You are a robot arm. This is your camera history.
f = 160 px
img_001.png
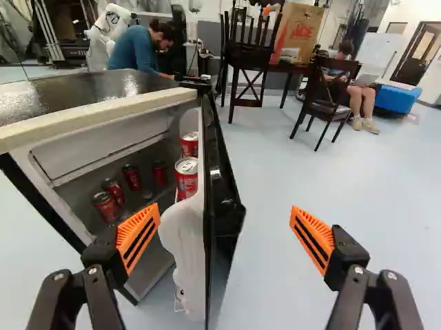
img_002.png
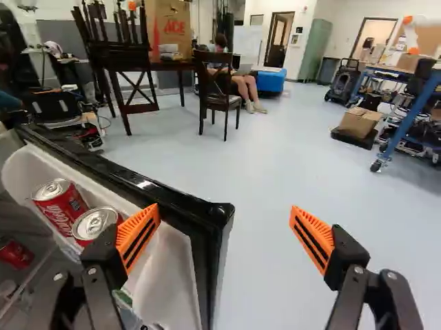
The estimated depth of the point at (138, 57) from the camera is 1.60 m.
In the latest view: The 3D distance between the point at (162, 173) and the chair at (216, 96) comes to 1.06 m.
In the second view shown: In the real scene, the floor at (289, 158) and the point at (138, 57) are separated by 1.85 m, point to point.
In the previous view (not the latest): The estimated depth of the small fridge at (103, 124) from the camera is 0.32 m.
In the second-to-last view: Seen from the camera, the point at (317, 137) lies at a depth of 2.17 m.
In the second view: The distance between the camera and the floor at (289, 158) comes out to 1.79 m.
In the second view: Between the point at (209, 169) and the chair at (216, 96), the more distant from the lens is the chair at (216, 96).
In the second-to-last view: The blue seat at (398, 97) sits 2.85 m from the camera.
